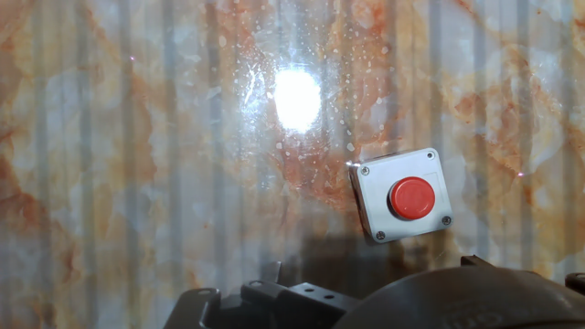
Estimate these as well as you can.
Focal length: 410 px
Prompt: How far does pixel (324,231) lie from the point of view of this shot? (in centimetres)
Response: 43.1 centimetres

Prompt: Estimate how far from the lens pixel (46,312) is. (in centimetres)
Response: 42.8 centimetres

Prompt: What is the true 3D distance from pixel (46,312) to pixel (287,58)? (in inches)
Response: 14.3 inches

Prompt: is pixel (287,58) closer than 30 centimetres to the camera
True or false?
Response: false

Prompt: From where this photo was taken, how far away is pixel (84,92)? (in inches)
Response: 16.8 inches

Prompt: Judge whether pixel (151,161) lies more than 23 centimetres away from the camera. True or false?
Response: true

